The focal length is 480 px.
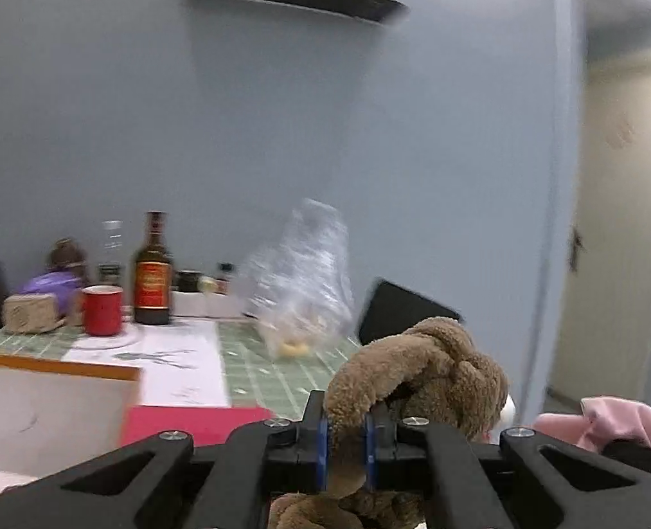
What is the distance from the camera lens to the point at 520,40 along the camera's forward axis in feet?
4.47

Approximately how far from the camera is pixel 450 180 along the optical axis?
4.433ft

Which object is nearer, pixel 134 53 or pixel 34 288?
pixel 34 288

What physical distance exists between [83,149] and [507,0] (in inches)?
53.32

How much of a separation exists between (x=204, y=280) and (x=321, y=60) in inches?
25.46

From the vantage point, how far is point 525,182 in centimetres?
143.4

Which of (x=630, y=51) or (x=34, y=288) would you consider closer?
(x=34, y=288)

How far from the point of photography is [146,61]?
107.1 centimetres

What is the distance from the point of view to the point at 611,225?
7.859 ft

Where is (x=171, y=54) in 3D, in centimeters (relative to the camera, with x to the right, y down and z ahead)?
(-39.3, -53.0, 108.6)

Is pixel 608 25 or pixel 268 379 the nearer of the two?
pixel 268 379

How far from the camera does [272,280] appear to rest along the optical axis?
2.904 ft

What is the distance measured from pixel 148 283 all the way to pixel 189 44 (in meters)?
0.61

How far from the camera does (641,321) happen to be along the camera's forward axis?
2117 millimetres

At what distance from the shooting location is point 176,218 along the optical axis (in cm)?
114.4

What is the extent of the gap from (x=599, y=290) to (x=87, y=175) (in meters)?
2.59

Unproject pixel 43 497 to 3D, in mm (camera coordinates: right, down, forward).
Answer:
(-47, 37, 62)

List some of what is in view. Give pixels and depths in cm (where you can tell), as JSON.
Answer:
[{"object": "clear plastic bag", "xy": [304, 283]}, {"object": "brown bottle", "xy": [153, 273], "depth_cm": 98.3}, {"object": "red mug", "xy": [103, 310], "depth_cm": 85.5}, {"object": "brown plush toy", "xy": [432, 379], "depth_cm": 14.4}, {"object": "red box", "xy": [195, 424]}]
